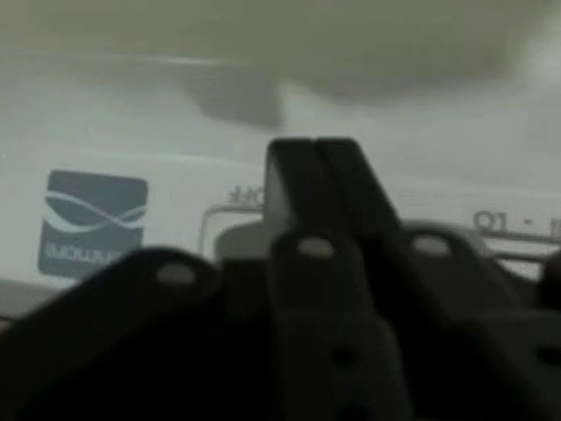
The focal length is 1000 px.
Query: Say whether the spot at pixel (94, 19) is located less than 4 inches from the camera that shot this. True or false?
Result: False.
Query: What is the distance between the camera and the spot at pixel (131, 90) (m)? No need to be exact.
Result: 0.21 metres.
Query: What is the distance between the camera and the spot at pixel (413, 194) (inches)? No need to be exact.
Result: 8 inches.
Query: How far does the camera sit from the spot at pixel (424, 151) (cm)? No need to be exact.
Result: 20 centimetres.
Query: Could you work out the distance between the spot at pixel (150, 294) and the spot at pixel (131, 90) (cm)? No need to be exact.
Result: 10 centimetres.
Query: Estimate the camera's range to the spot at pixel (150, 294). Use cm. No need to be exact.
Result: 12 centimetres.
